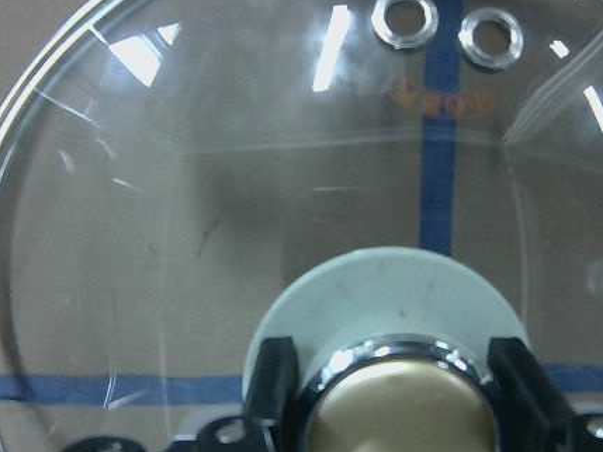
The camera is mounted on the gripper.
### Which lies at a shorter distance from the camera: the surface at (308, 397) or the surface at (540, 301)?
The surface at (308, 397)

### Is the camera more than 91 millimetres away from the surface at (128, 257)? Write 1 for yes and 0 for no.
1

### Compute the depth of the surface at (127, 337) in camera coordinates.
213 millimetres

